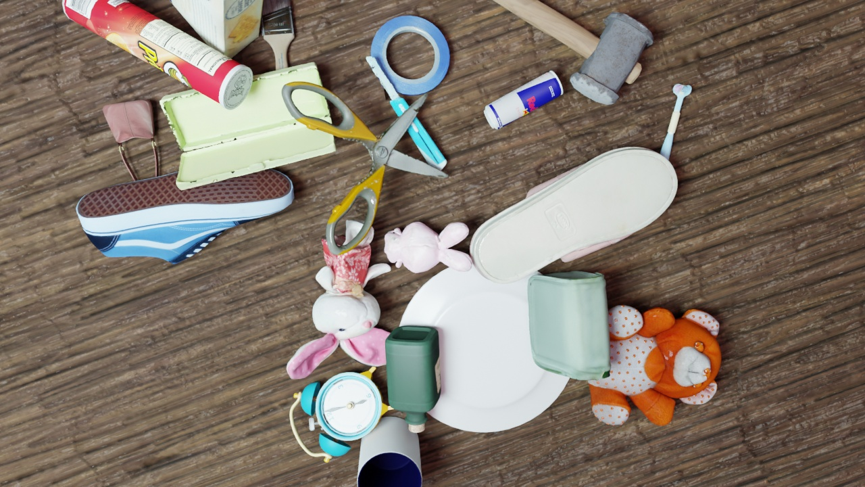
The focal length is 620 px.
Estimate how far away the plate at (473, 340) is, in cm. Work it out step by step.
Opposite edges: (447, 268), (512, 428)
Real size parallel to the image plane: about 22.7 cm
Size in the image = sqrt((512 - 447)^2 + (428 - 268)^2) = 173 px
Distance from the camera = focal length * real size / size in the image = 620 * 22.7 / 173 = 81.4 cm
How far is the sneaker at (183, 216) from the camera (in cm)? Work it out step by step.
Opposite edges: (84, 233), (293, 193)
Real size parallel to the image plane: about 25.7 cm
Size in the image = sqrt((293 - 84)^2 + (233 - 193)^2) = 213 px
Distance from the camera = focal length * real size / size in the image = 620 * 25.7 / 213 = 74.8 cm
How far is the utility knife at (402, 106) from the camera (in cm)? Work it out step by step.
Opposite edges: (366, 58), (443, 168)
Real size parallel to the image plane: about 16.2 cm
Size in the image = sqrt((443 - 366)^2 + (168 - 58)^2) = 134 px
Distance from the camera = focal length * real size / size in the image = 620 * 16.2 / 134 = 75.0 cm
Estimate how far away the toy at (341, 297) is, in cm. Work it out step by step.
Opposite edges: (372, 227), (368, 365)
Real size parallel to the image plane: about 16.9 cm
Size in the image = sqrt((372 - 368)^2 + (365 - 227)^2) = 138 px
Distance from the camera = focal length * real size / size in the image = 620 * 16.9 / 138 = 75.9 cm
